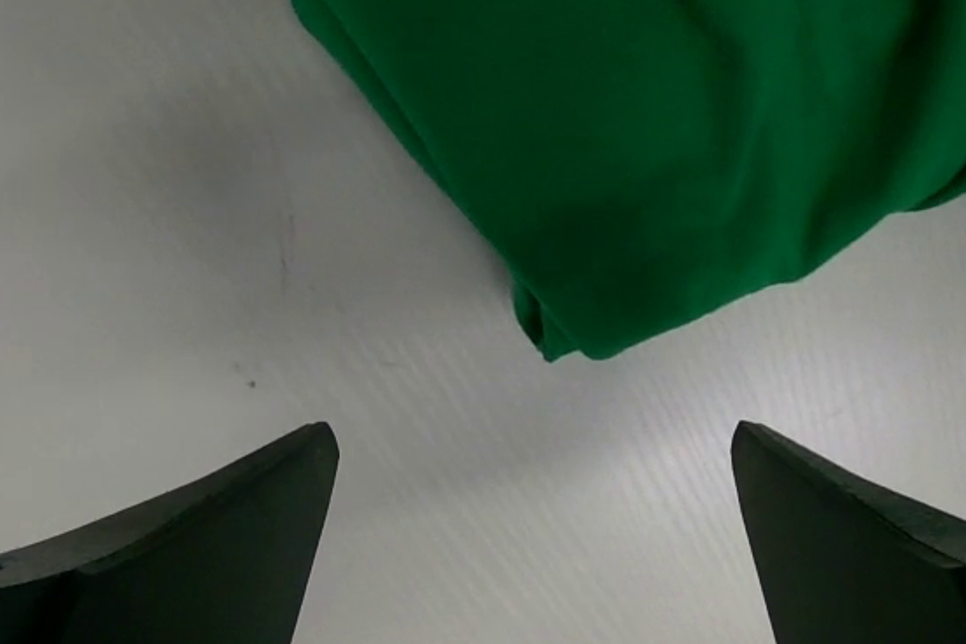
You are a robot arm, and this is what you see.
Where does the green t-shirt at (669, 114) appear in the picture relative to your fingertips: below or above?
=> In the picture, the green t-shirt at (669, 114) is above the fingertips.
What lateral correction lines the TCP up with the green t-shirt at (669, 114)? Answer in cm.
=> The TCP must translate sideways to align with the green t-shirt at (669, 114), by 2.8 centimetres right.
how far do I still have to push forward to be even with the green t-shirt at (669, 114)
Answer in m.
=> The axial distance from the jaws to the green t-shirt at (669, 114) is 0.043 metres.
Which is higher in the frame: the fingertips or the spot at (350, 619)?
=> The fingertips are higher in the frame.
